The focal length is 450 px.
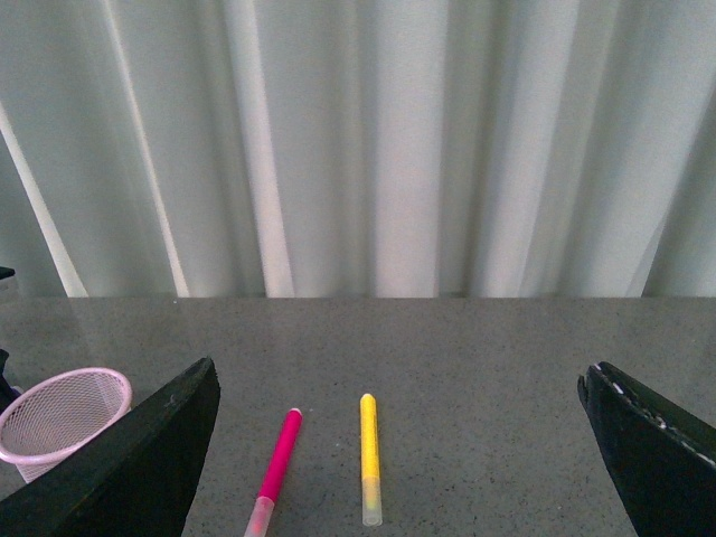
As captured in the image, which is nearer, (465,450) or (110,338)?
(465,450)

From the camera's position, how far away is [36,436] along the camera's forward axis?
355mm

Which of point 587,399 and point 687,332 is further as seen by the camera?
point 687,332

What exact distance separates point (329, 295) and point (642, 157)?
0.453m

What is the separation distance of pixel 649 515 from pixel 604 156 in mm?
595

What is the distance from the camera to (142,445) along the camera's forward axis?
0.071 metres

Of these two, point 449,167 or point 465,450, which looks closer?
point 465,450

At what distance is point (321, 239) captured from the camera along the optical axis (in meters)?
0.627

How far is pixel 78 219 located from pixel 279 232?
275 mm

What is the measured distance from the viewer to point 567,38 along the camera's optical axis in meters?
0.480

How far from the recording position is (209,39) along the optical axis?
52.1 centimetres

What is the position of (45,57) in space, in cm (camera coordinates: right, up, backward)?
(-36.2, 25.1, -51.1)

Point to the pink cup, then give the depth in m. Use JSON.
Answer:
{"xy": [58, 415], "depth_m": 0.369}

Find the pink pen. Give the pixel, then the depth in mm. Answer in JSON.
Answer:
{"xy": [274, 464], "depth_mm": 389}

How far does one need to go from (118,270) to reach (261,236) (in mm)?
239

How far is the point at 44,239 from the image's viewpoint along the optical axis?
0.628 m

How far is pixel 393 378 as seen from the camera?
497mm

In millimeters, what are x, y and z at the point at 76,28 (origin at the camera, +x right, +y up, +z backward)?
(-331, 289, -519)

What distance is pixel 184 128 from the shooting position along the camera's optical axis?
54.6 centimetres
